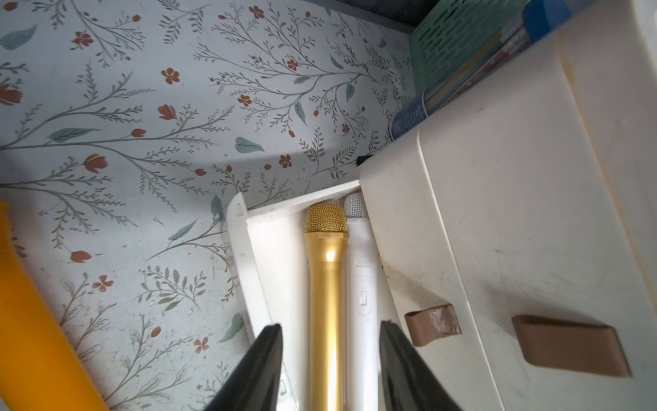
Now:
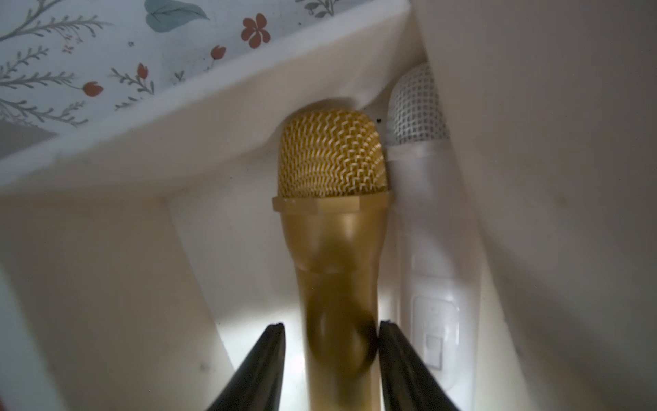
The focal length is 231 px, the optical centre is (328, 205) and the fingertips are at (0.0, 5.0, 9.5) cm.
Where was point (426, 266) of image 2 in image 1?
[360, 263]
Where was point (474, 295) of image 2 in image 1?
[376, 271]
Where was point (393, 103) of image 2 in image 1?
[346, 202]
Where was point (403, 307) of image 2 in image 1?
[350, 279]
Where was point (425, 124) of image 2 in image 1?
[360, 212]
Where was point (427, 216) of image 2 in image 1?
[360, 244]
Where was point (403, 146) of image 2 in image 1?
[352, 218]
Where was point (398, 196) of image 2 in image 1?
[350, 236]
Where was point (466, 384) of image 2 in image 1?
[374, 310]
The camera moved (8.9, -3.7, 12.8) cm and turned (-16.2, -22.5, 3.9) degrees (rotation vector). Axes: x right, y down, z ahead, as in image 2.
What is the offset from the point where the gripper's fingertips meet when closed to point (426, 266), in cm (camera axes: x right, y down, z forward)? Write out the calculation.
Match in image 1: (360, 263)
Lens distortion: small
Corrected for the turn = (360, 263) rotated by (16.2, 22.5, -3.9) degrees = (463, 193)
Disparity in y = 193 - 266 = -73 px
Pixels from centre = 193 - 205 = -12 px
Depth = (focal length · move down - pixels from centre · move ahead) / disparity = (231 · (-3.7) - (-12) · 12.8) / (-73) = (-854.7 - (-153.6)) / (-73) = -701.1 / (-73) = 9.6 cm
Right of the camera = (x - centre x) · depth / focal length = (426 - 328) · 9.6 / 231 = 4.1 cm
Down from the camera = (y - centre y) · depth / focal length = (266 - 205) · 9.6 / 231 = 2.5 cm
From the fingertips = (right, down, depth) - fingertips = (4.1, 2.5, 9.6) - (0.0, 5.0, 9.5) = (4.1, -2.5, 0.1) cm
Would closing now pinch that exact spot? no
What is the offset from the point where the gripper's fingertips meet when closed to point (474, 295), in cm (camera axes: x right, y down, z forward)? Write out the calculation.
Match in image 1: (376, 271)
Lens distortion: small
Corrected for the turn = (376, 271) rotated by (16.2, 22.5, -3.9) degrees = (484, 202)
Disparity in y = 202 - 295 = -93 px
Pixels from centre = 202 - 205 = -3 px
Depth = (focal length · move down - pixels from centre · move ahead) / disparity = (231 · (-3.7) - (-3) · 12.8) / (-93) = (-854.7 - (-38.4)) / (-93) = -816.3 / (-93) = 8.8 cm
Right of the camera ≈ 5.6 cm
Down from the camera ≈ 3.2 cm
From the fingertips = (right, down, depth) - fingertips = (5.6, 3.2, 8.8) - (0.0, 5.0, 9.5) = (5.6, -1.8, -0.7) cm
Would closing now pinch that exact spot? no
